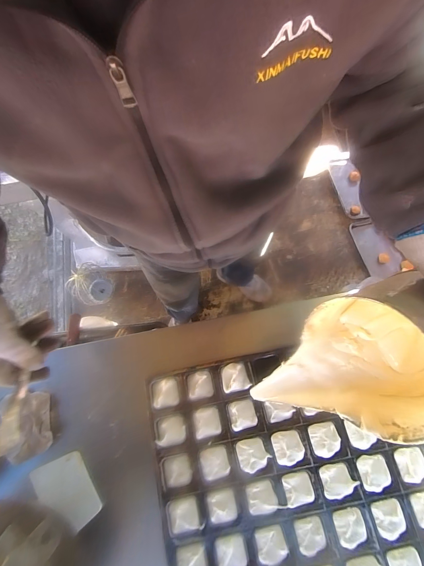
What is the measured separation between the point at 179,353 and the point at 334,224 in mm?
1040

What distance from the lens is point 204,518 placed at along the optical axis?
446 mm

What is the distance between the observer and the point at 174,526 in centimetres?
44.2

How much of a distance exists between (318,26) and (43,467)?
692 mm

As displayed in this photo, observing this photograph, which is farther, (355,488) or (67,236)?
(67,236)

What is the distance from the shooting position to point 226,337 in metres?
0.774

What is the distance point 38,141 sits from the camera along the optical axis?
0.197m

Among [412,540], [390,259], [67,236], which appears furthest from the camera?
[67,236]

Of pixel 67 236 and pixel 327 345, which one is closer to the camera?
pixel 327 345

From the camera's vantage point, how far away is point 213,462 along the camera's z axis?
0.470 metres

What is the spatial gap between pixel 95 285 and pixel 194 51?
3.939ft

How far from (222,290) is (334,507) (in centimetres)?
92.7

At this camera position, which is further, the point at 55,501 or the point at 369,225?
the point at 369,225

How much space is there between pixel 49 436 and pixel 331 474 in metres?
0.499

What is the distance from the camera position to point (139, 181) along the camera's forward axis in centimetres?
25.2

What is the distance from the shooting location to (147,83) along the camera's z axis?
0.575 feet

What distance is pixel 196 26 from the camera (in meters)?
0.156

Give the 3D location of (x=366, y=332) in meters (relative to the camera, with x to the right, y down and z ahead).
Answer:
(0.198, 0.063, 0.352)

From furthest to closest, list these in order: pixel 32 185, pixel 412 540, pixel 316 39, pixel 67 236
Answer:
pixel 67 236
pixel 412 540
pixel 32 185
pixel 316 39

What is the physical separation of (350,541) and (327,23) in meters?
0.637

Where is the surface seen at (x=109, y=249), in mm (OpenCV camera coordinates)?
(-424, -139, 1136)

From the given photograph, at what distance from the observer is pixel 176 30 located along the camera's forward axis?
15.6 cm

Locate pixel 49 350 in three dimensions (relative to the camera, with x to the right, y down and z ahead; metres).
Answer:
(-0.250, 0.104, 0.422)
